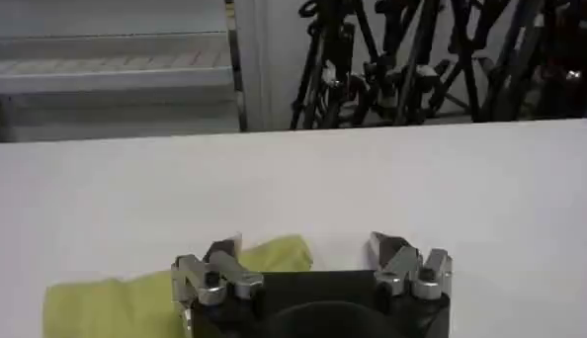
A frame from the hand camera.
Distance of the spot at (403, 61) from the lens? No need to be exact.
0.92 m
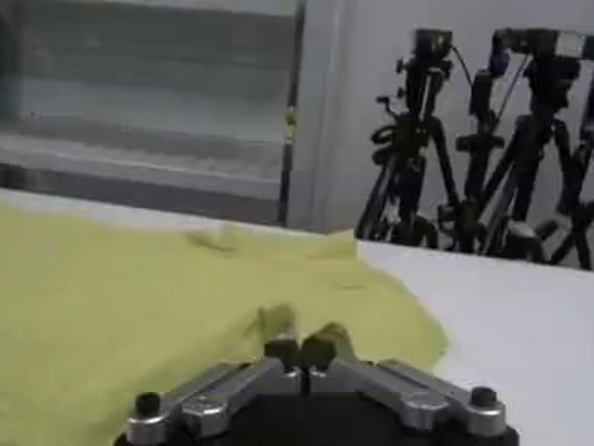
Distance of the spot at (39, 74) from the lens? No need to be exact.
1.48 m
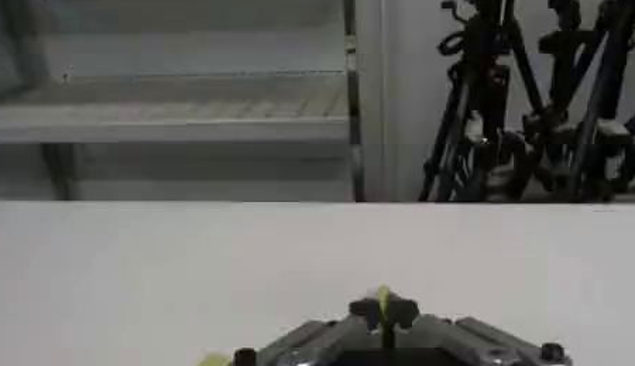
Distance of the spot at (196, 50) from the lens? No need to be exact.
1.26 m
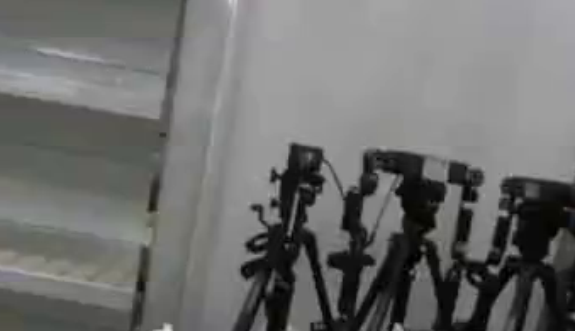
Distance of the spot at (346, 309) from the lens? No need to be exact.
1.17 m
